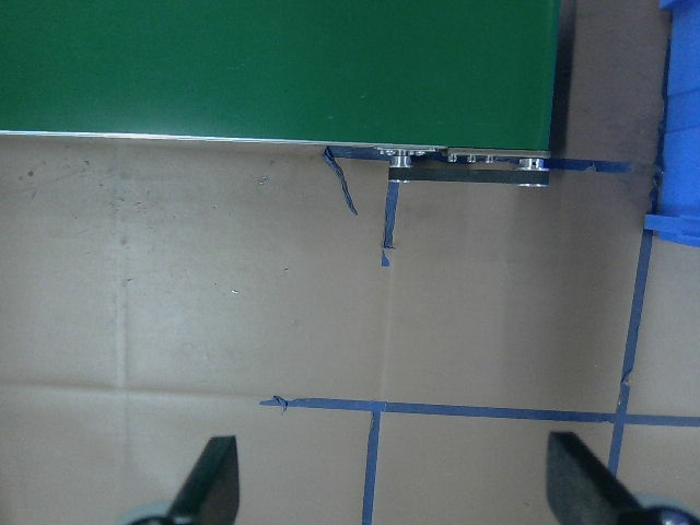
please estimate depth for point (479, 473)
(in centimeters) Its depth is about 50.3 cm.
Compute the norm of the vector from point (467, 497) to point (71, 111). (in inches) Best guess: 19.5 in.
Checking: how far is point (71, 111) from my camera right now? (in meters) Its depth is about 0.385 m.
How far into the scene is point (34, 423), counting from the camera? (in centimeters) Depth: 49.6 cm.
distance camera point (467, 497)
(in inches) Estimated at 20.0 in.
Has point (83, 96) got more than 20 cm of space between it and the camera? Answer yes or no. yes
